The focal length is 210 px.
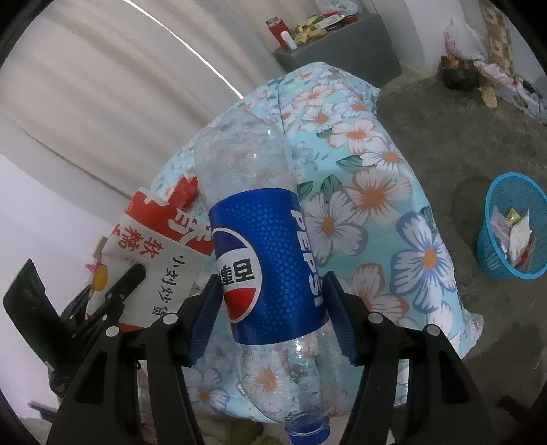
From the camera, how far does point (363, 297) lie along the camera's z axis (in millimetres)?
146

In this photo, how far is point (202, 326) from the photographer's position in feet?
0.264

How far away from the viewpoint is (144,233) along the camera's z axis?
0.175 metres

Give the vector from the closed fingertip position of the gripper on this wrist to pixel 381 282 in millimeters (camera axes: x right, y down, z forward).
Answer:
(84, 6, 13)

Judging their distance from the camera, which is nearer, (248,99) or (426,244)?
(426,244)

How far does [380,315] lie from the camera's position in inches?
2.90

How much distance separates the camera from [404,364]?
0.103m

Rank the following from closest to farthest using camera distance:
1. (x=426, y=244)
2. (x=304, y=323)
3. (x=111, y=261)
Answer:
1. (x=304, y=323)
2. (x=426, y=244)
3. (x=111, y=261)

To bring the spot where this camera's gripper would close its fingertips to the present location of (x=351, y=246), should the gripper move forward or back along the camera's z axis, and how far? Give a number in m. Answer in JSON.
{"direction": "forward", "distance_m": 0.040}

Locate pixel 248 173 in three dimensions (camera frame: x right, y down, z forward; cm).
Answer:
(-1.2, -2.8, 10.8)

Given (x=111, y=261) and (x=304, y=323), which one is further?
(x=111, y=261)

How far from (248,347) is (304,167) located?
0.200 meters

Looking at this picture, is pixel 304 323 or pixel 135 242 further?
pixel 135 242

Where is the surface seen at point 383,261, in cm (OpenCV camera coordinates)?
(8.9, 2.7, 14.7)

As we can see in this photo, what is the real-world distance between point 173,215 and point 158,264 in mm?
55

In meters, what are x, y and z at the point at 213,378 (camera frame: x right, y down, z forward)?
(-0.061, 0.162, 0.176)

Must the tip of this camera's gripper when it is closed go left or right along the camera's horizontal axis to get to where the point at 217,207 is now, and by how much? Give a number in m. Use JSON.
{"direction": "left", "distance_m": 0.030}

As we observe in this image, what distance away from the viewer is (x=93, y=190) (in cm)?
103.2

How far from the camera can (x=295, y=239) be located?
0.106 meters

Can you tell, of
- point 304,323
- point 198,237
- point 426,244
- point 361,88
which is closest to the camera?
point 304,323

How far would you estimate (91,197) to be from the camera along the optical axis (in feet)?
3.299

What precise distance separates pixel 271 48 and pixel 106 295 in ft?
4.075

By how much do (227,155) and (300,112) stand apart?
0.793 ft

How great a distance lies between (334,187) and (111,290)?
243 mm

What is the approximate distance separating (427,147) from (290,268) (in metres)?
0.837

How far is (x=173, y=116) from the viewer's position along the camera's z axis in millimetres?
1010

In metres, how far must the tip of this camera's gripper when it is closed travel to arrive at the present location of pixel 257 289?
0.033
